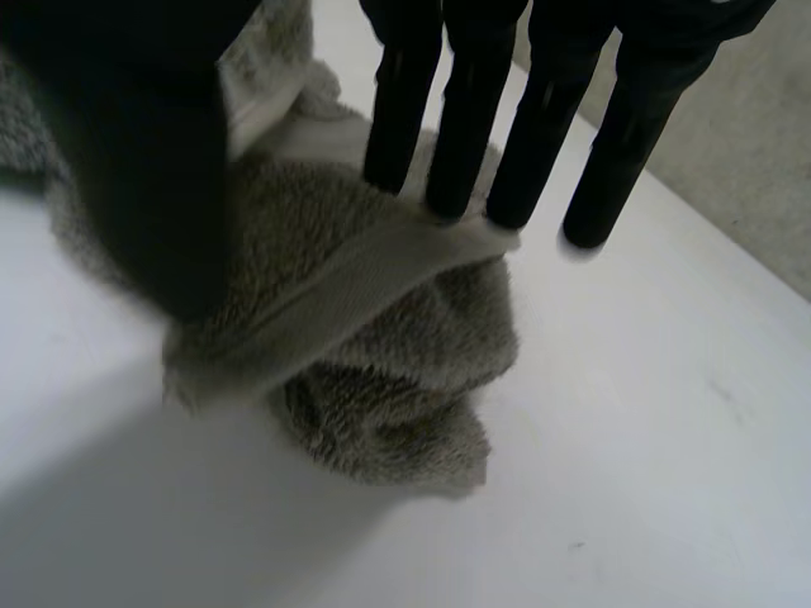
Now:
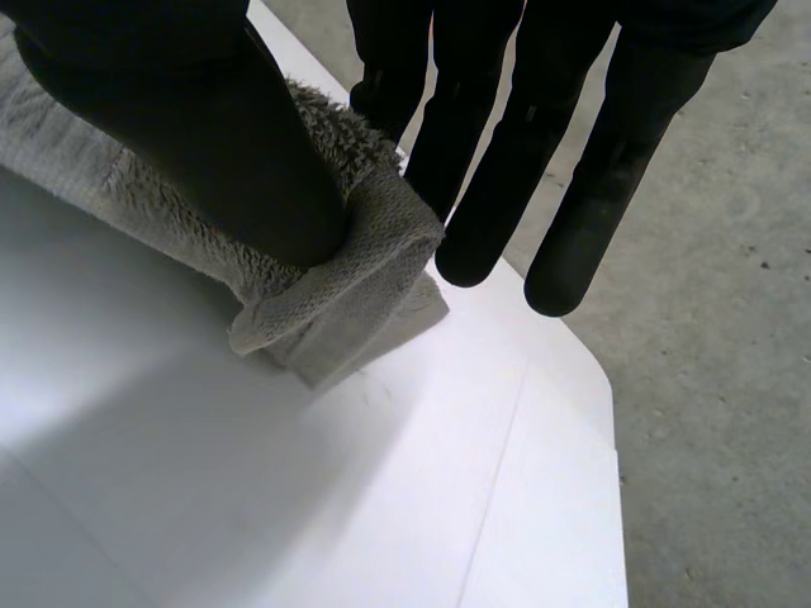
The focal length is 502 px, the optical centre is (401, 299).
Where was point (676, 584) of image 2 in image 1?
out of view
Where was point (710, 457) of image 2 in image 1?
out of view
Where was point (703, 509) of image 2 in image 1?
out of view
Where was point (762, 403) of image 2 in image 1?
out of view
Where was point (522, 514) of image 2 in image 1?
out of view
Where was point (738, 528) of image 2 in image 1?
out of view
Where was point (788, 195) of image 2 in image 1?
out of view
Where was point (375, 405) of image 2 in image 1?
[748, 424]
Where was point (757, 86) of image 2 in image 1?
out of view
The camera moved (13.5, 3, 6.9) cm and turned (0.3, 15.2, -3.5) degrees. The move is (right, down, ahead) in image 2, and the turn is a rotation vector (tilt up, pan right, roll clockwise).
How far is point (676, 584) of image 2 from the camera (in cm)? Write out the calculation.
Match in image 1: out of view, so can't triangulate
Depth ≈ 70.4 cm
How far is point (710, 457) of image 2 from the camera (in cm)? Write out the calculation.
Match in image 1: out of view, so can't triangulate
Depth ≈ 62.8 cm
